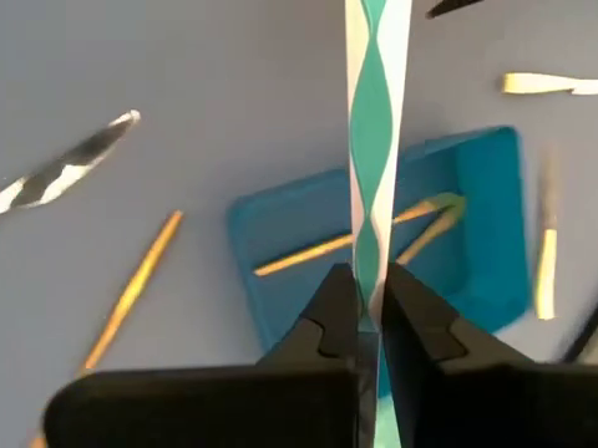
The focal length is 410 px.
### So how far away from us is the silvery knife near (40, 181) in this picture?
It's 271 mm away.

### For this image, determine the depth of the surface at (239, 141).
About 317 mm.

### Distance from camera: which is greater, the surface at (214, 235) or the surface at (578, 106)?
The surface at (578, 106) is the farther one.

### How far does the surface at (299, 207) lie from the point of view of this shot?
It's about 344 mm away.

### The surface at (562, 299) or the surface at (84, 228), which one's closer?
I'd say the surface at (84, 228).

